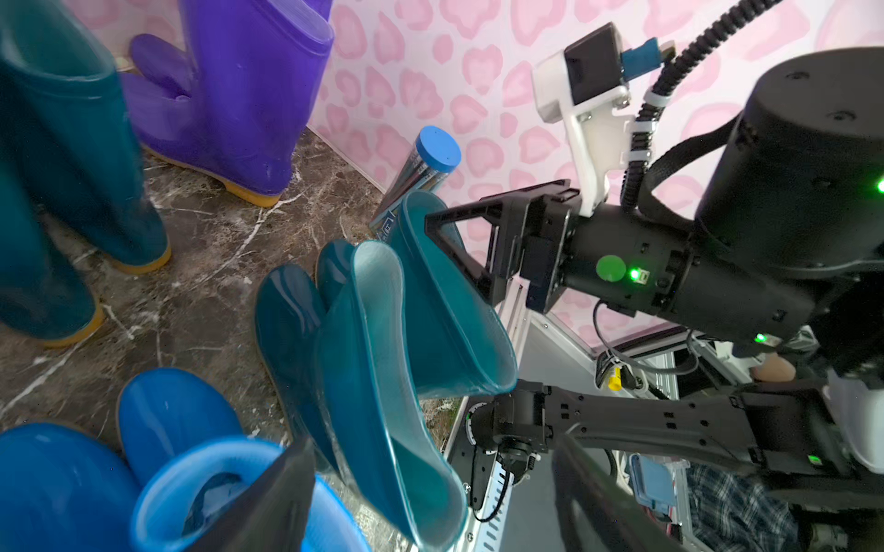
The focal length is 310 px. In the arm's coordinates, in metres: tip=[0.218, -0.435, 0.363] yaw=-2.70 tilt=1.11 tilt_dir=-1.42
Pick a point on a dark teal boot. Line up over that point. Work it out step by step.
Dark teal boot: pixel (75, 144)
Where the gripper would land: (279, 475)
Error right in the picture ≈ -0.191 m
Error up in the picture ≈ 0.167 m
Picture right, in the arm's axes = (cos(yaw), sin(yaw)) = (cos(-2.70), sin(-2.70)) = (-0.904, -0.427)
Picture up, in the arm's axes = (-sin(yaw), cos(yaw)) = (0.427, -0.904)
Move = error right × picture right + error up × picture up = -0.191 × (-0.904, -0.427) + 0.167 × (0.427, -0.904) = (0.244, -0.069) m
New position = tip + move = (0.218, -0.435) + (0.244, -0.069) = (0.462, -0.504) m
Length of the move = √(0.244² + (-0.069)²) = 0.254 m
Already lined up (within 0.02 m)? 0.254 ≥ 0.02, so no
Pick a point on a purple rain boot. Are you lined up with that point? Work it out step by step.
Purple rain boot: pixel (219, 102)
Where the gripper would land: (279, 475)
Error right in the picture ≈ -0.165 m
Error up in the picture ≈ 0.338 m
Picture right, in the arm's axes = (cos(yaw), sin(yaw)) = (cos(-2.70), sin(-2.70)) = (-0.904, -0.427)
Picture up, in the arm's axes = (-sin(yaw), cos(yaw)) = (0.427, -0.904)
Move = error right × picture right + error up × picture up = -0.165 × (-0.904, -0.427) + 0.338 × (0.427, -0.904) = (0.293, -0.235) m
New position = tip + move = (0.218, -0.435) + (0.293, -0.235) = (0.511, -0.670) m
Length of the move = √(0.293² + (-0.235)²) = 0.376 m
Lined up (within 0.02 m)? 0.376 ≥ 0.02, so no
